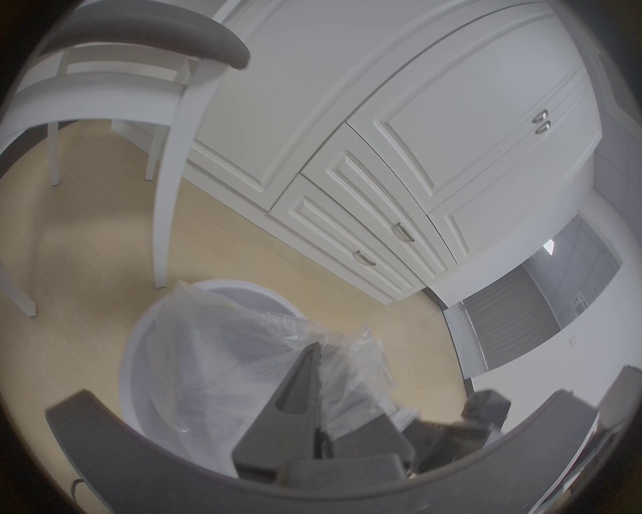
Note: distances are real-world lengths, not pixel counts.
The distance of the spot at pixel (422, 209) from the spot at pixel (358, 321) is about 19.6 inches.
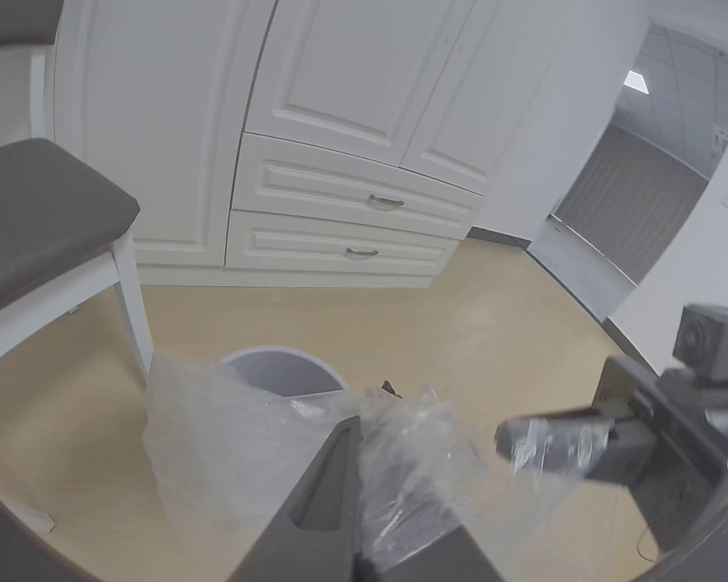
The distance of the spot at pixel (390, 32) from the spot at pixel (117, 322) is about 35.5 inches.
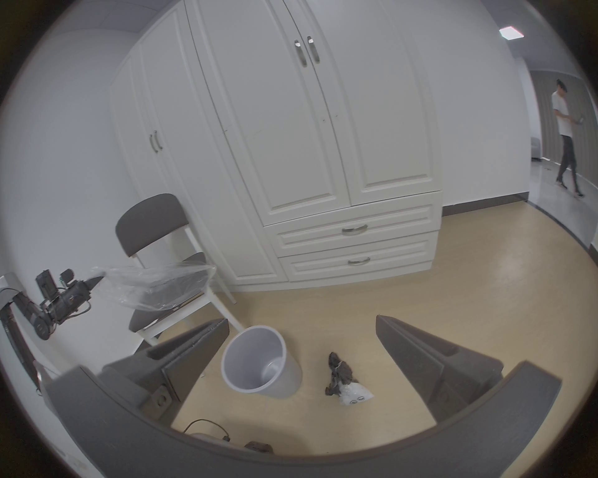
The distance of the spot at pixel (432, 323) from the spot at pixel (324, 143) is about 32.5 inches.
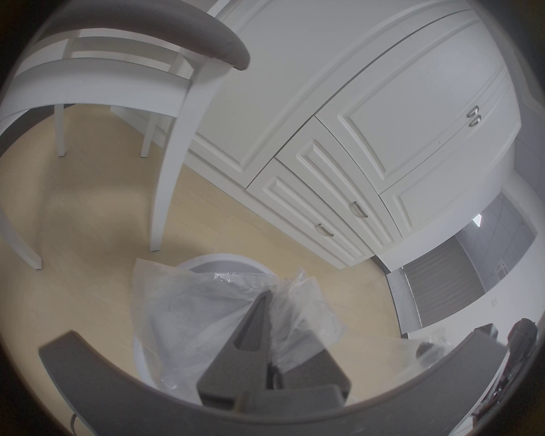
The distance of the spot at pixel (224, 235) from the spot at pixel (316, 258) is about 21.0 inches.
